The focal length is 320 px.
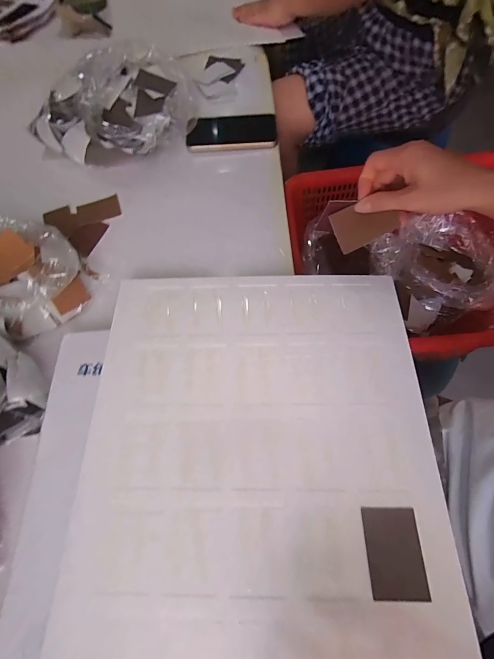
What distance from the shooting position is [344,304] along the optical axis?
0.396 metres

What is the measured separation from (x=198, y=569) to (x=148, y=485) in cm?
8.7

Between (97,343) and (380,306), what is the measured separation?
0.347 metres

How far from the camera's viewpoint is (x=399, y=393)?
34.1 centimetres

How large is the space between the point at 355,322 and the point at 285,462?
17.9 cm

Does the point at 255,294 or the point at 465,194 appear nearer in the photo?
the point at 465,194

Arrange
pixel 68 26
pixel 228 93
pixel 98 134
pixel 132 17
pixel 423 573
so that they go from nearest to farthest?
pixel 423 573
pixel 98 134
pixel 228 93
pixel 68 26
pixel 132 17

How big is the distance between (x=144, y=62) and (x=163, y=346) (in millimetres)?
508

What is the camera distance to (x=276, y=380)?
14.16 inches

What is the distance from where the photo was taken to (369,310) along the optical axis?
1.282 ft

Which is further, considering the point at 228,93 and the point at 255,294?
the point at 228,93

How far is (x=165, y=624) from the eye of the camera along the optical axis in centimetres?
27.1

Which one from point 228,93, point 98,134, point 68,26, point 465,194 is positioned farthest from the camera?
point 68,26

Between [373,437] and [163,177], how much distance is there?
0.491 meters

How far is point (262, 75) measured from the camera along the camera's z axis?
0.648 m

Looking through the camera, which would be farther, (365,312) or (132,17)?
(132,17)

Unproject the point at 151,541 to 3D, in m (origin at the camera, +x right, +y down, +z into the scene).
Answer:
(-0.088, 0.196, 0.300)

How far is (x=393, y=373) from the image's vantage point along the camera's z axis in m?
0.352

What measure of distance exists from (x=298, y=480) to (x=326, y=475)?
0.027 metres

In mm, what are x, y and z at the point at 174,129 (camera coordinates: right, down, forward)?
(-118, -325, 525)

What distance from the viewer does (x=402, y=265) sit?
569mm

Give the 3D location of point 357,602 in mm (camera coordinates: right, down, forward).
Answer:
(93, 228, 271)

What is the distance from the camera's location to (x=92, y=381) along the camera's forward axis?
37.8cm
